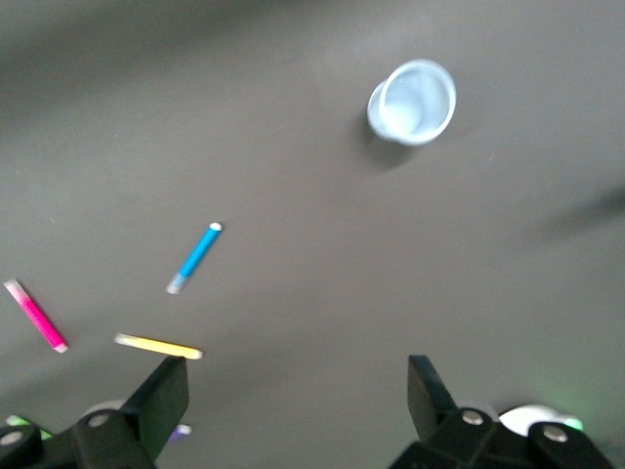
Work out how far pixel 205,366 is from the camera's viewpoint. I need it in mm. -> 630
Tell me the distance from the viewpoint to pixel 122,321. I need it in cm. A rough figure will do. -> 61
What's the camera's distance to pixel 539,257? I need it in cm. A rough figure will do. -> 60
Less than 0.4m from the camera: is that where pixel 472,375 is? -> nope
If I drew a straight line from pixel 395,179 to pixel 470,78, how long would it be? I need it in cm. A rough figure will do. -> 17
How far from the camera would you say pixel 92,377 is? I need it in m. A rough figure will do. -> 0.63
